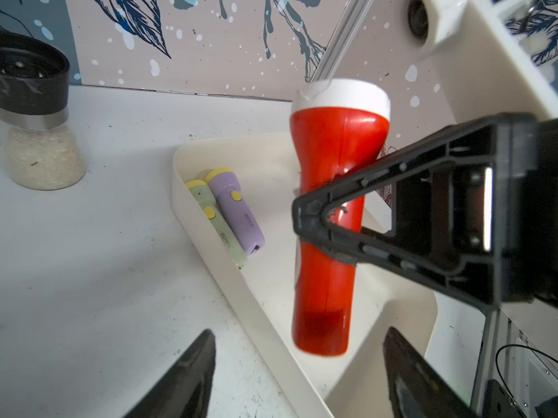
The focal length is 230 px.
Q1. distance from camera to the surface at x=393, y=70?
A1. The camera depth at the surface at x=393, y=70 is 22.3 inches.

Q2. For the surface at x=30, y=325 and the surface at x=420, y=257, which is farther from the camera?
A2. Of the surface at x=30, y=325 and the surface at x=420, y=257, the one sitting further away is the surface at x=30, y=325.

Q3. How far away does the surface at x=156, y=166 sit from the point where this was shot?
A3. The distance from the camera to the surface at x=156, y=166 is 14.2 inches.

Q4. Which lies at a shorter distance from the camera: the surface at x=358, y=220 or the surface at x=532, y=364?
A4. Weighing the surface at x=358, y=220 against the surface at x=532, y=364 for camera distance, the nearer is the surface at x=358, y=220.

